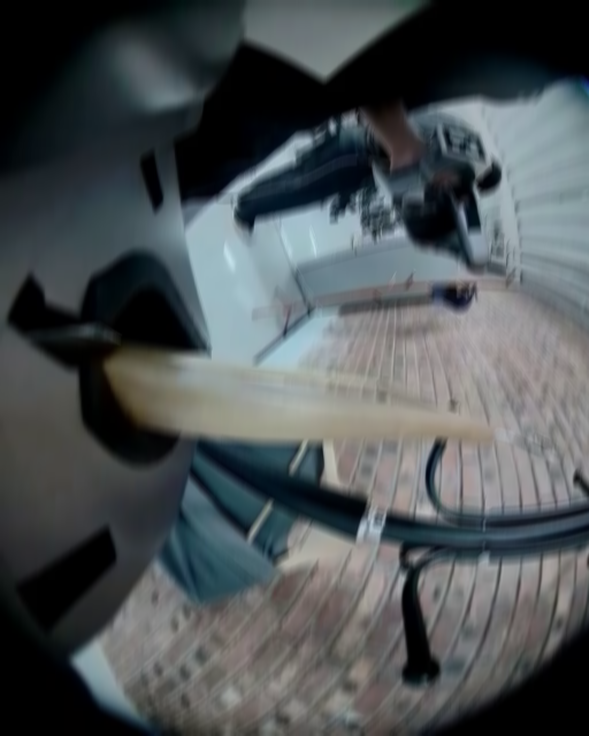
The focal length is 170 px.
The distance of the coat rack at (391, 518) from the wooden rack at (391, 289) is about 43 inches.
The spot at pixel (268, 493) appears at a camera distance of 8 inches.
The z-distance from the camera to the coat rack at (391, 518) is 5 inches.
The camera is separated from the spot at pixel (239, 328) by 46 inches.
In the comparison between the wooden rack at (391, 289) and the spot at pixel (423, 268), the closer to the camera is the wooden rack at (391, 289).
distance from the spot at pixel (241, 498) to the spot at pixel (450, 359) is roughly 38 inches
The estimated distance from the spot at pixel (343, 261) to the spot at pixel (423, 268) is 28 inches.
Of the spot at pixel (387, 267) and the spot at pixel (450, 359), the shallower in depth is the spot at pixel (450, 359).
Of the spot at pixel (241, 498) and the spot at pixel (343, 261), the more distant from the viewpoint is the spot at pixel (343, 261).
